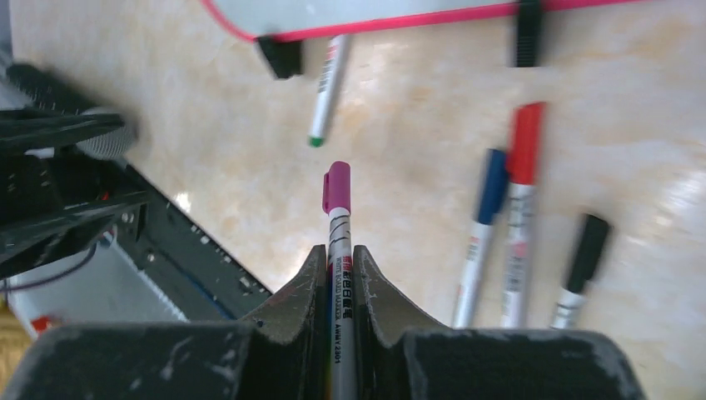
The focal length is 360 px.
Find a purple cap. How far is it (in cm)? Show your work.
Location: (336, 178)
Opposite edges: (323, 187), (350, 187)
Apparent size = 350 - 323 = 27 px
Actual size ~ 1.5 cm
Depth = focal length * actual size / apparent size = 360 * 1.5 / 27 = 20.0 cm
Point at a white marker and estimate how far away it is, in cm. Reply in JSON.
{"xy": [336, 54], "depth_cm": 22.9}
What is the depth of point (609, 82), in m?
0.167
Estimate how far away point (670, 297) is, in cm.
17.3
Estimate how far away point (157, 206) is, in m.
0.394
